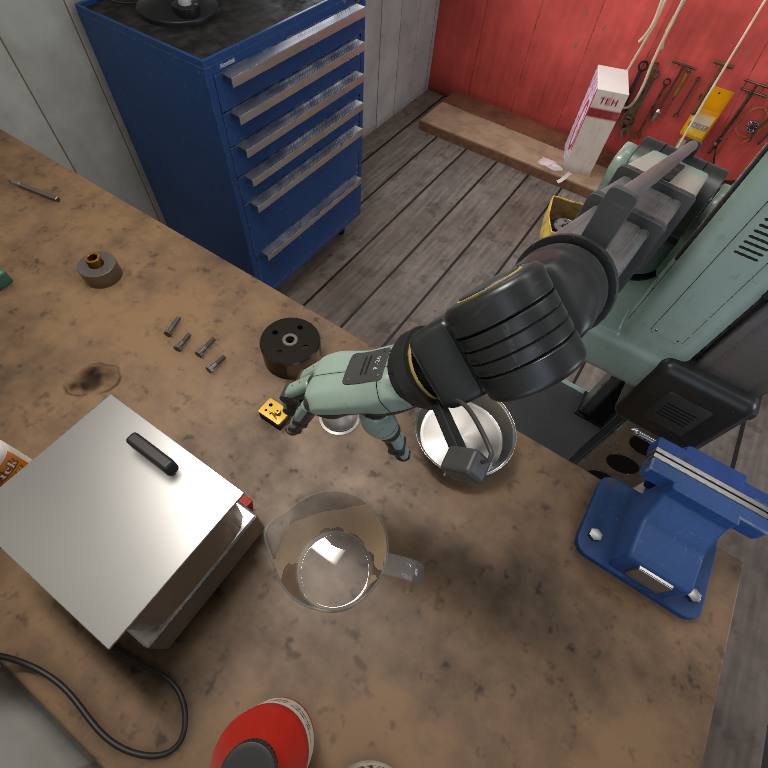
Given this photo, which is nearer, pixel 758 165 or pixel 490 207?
pixel 758 165

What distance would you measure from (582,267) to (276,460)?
0.493 meters

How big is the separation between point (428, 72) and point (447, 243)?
4.790 feet

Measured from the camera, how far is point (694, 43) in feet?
6.933

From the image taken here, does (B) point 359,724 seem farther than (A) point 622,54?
No

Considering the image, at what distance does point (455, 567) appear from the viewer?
1.957 ft

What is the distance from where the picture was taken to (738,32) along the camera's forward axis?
200.9 cm

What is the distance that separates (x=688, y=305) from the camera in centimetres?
63.7

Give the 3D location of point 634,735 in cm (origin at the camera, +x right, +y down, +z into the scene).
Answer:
(28.7, 40.2, 51.5)

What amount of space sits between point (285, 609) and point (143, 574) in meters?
0.198

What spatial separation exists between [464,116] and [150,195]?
195.4cm

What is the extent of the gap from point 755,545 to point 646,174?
1.701 m

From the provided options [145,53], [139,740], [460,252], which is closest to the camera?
[139,740]

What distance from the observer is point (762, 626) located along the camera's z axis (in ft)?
4.594

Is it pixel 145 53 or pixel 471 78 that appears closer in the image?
pixel 145 53

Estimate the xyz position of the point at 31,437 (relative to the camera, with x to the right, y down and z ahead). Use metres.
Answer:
(-0.511, 0.077, 0.651)

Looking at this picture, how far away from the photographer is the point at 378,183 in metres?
2.427

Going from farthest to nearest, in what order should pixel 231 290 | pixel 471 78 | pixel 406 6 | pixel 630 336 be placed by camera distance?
pixel 471 78
pixel 406 6
pixel 231 290
pixel 630 336

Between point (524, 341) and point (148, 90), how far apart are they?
4.813 ft

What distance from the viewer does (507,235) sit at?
2.276 metres

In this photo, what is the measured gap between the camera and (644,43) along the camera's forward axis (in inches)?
85.25

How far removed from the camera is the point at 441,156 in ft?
8.515

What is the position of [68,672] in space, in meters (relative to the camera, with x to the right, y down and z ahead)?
(-0.358, 0.328, 0.511)
